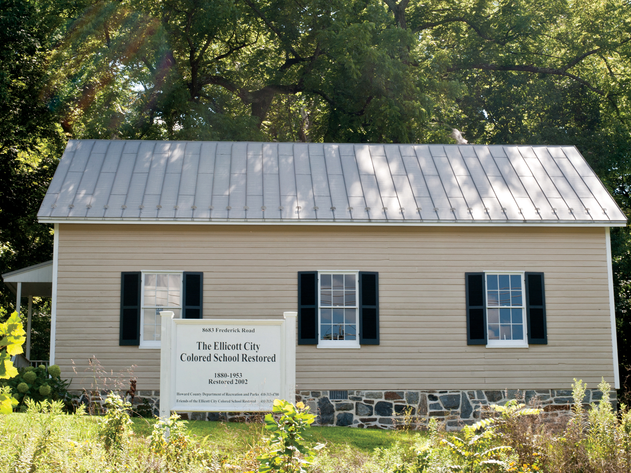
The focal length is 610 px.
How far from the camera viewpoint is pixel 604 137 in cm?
2156

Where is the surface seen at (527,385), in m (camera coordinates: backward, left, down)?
(-11.74, -4.08, 2.86)

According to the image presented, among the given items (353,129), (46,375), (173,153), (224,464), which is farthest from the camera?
(353,129)

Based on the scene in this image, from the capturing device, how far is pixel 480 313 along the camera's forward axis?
38.8 feet

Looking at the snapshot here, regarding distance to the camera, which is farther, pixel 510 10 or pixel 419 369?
pixel 510 10

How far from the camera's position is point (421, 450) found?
223 inches

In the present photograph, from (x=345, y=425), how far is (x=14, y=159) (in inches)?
587

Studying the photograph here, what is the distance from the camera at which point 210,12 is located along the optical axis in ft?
65.5

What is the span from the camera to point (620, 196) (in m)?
22.1

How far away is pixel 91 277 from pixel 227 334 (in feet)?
16.7

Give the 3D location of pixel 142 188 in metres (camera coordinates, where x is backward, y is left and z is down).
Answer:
(-12.29, 3.48, -0.96)

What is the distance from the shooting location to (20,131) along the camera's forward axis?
19.9 m

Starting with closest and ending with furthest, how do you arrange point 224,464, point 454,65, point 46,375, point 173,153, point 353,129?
point 224,464, point 46,375, point 173,153, point 353,129, point 454,65

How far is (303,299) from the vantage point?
11.7m

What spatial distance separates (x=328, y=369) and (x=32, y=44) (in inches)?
600

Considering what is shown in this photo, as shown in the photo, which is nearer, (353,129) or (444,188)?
(444,188)

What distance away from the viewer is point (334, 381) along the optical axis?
11545 millimetres

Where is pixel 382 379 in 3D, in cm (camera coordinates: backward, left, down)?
(-1160, -128, 272)

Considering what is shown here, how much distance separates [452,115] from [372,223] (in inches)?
636

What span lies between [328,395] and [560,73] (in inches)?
729

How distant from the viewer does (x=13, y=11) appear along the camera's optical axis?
18655mm

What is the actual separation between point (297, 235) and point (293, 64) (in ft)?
46.2

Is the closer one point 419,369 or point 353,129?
point 419,369
